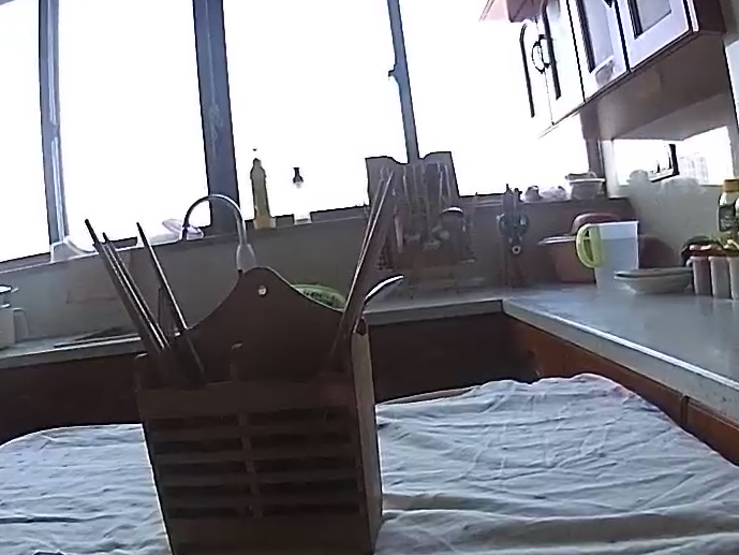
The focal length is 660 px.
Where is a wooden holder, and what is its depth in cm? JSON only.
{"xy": [261, 459], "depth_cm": 40.7}
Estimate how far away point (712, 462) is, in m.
0.459
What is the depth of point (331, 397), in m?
0.393
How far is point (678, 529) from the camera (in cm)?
36.4
